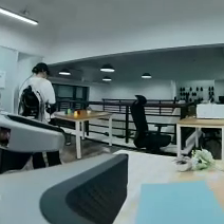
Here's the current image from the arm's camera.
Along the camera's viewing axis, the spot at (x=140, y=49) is 3.20 metres out.
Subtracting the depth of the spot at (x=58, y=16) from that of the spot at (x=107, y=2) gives -1.15 metres.
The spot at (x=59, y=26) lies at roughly 5.16 metres from the camera.
